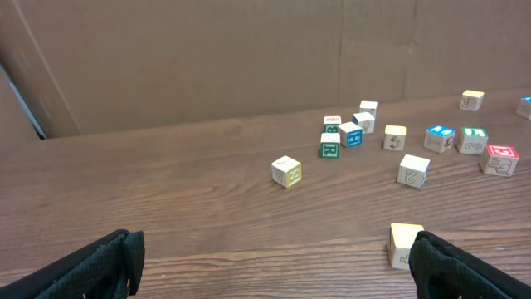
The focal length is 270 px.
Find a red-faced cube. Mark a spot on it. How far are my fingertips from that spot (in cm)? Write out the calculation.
Where the fingertips would meet: at (263, 245), depth: about 9.5 cm
Red-faced cube: at (499, 158), depth: about 34.9 cm
Ahead = object depth - fingertip depth = 34.9 - 9.5 = 25.4 cm
Right of the fingertips: about 30.7 cm
Down from the fingertips: about -2.3 cm
Total distance = sqrt(ahead^2 + right^2 + down^2) = sqrt(25.4^2 + 30.7^2 + (-2.3)^2) = 39.9 cm
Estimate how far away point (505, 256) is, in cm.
26.0
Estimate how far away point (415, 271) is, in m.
0.09
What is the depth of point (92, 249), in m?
0.08
